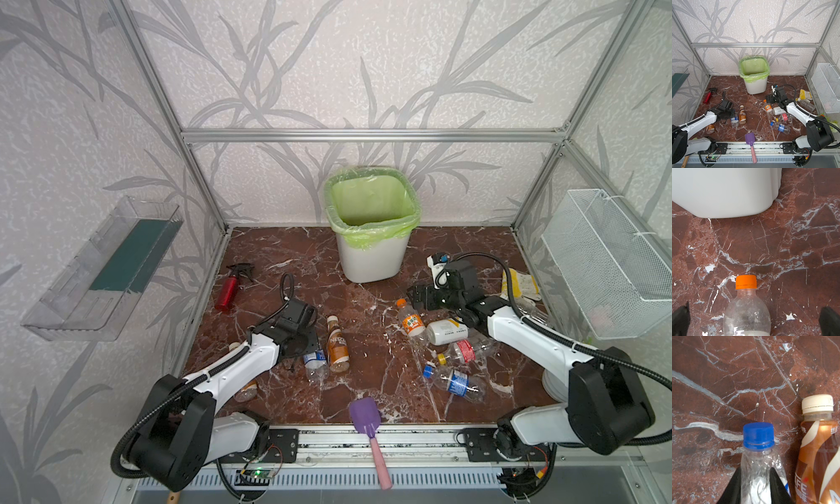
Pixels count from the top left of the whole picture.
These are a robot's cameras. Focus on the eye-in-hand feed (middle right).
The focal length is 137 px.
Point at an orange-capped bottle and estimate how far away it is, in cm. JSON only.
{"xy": [746, 322], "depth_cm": 15.9}
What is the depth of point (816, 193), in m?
0.251
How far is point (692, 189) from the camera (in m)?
0.185
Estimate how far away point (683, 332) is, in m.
0.086
